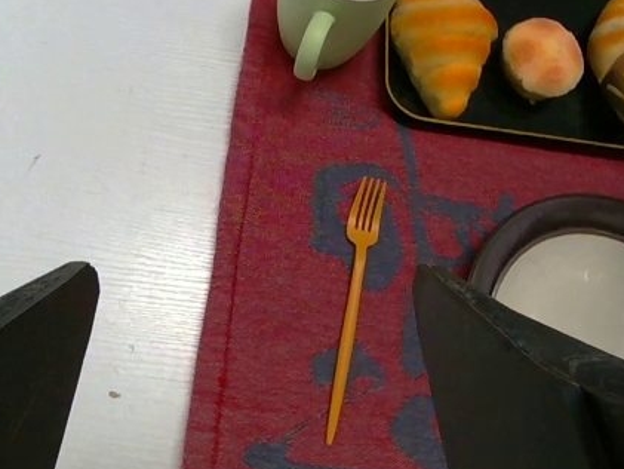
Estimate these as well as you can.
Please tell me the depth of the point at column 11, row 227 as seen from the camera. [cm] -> ~36.8 centimeters.
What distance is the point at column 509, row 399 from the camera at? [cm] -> ~9.4 centimeters.
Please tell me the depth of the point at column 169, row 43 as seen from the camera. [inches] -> ~16.9 inches.
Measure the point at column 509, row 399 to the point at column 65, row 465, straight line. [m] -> ~0.320 meters.
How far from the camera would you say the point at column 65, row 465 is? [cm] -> ~33.7 centimeters.
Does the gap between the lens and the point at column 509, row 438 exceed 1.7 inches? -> Yes.
